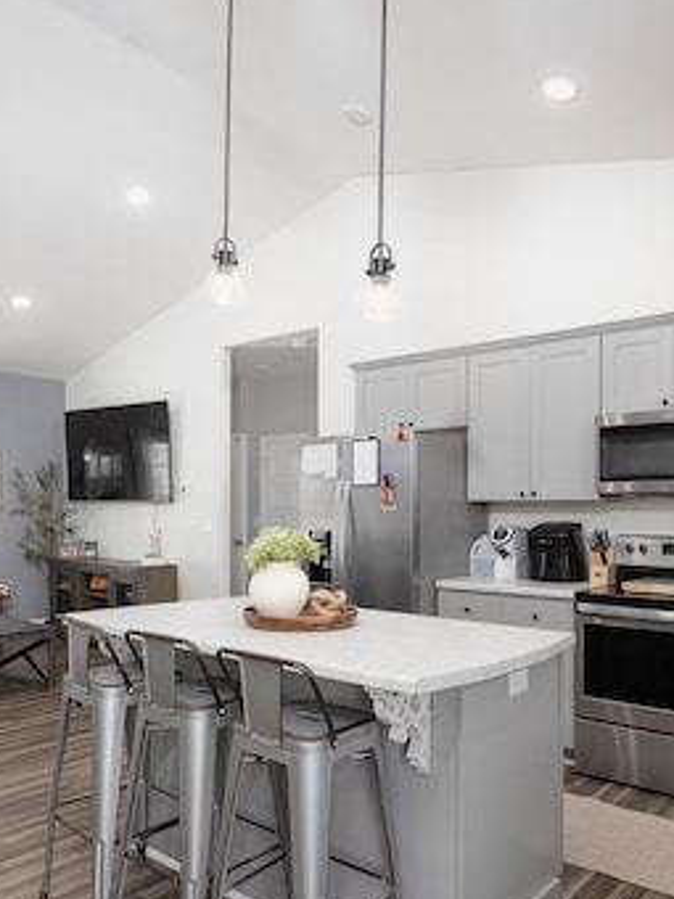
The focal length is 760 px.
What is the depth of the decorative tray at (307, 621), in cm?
245.0
